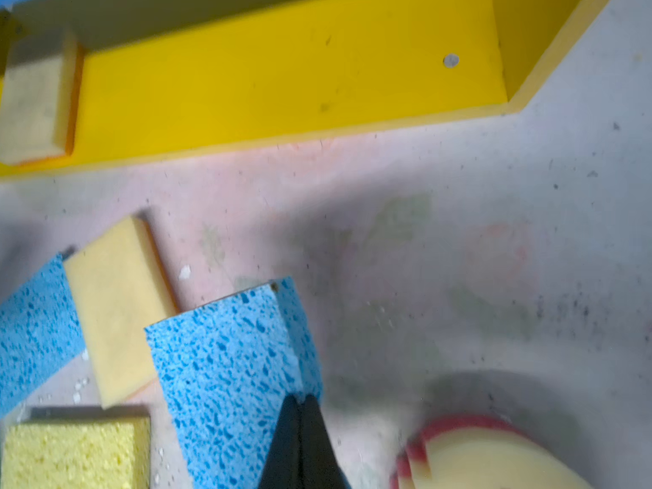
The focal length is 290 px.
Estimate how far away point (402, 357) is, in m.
0.184
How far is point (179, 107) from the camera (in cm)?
24.4
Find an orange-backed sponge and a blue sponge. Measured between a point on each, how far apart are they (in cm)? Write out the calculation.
Orange-backed sponge: at (118, 284), depth: about 21.9 cm
Blue sponge: at (28, 339), depth: about 23.9 cm
Gap in the image plane: about 9.9 cm
Depth gap = 23.9 - 21.9 = 2.0 cm
Distance = sqrt(gap in the image plane^2 + depth gap^2) = sqrt(9.9^2 + 2.0^2) = 10.1 cm
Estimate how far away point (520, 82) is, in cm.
17.0
